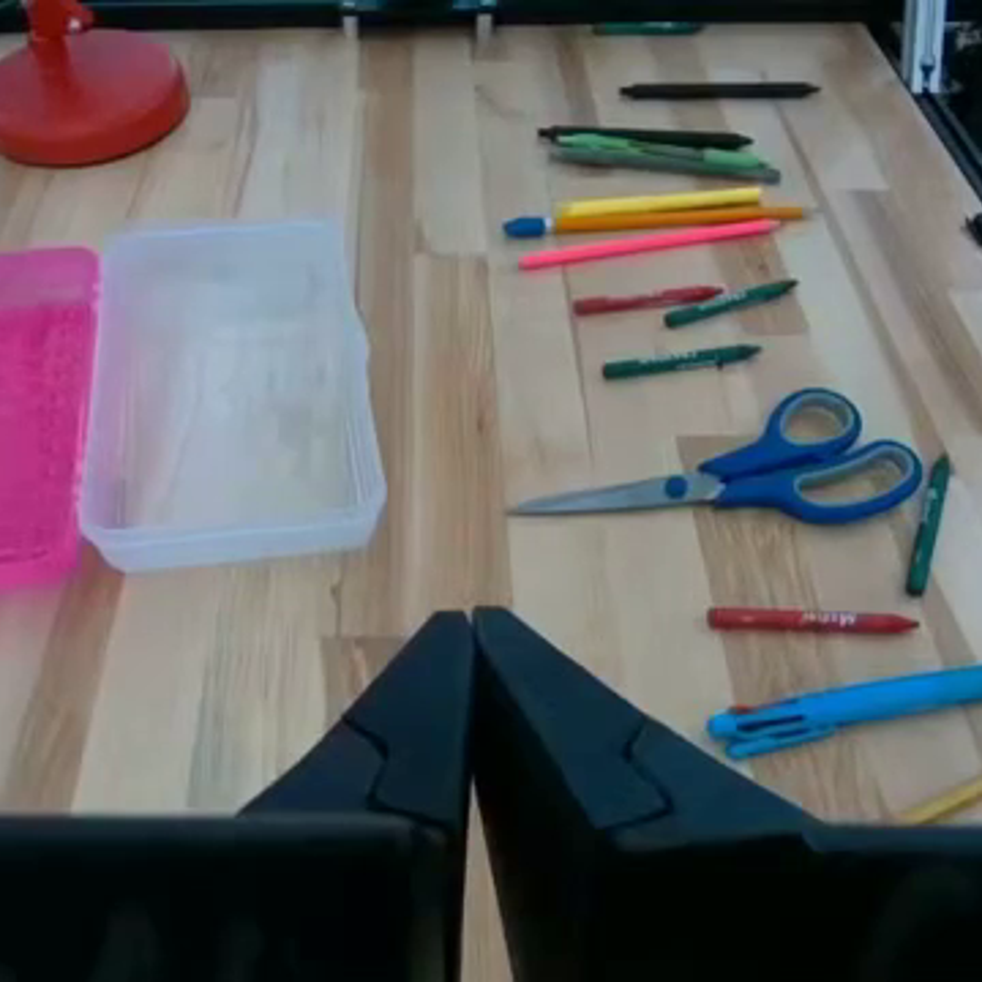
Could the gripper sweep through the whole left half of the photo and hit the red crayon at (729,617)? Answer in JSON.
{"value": "no"}
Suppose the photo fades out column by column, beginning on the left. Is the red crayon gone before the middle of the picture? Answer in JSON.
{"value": "no"}
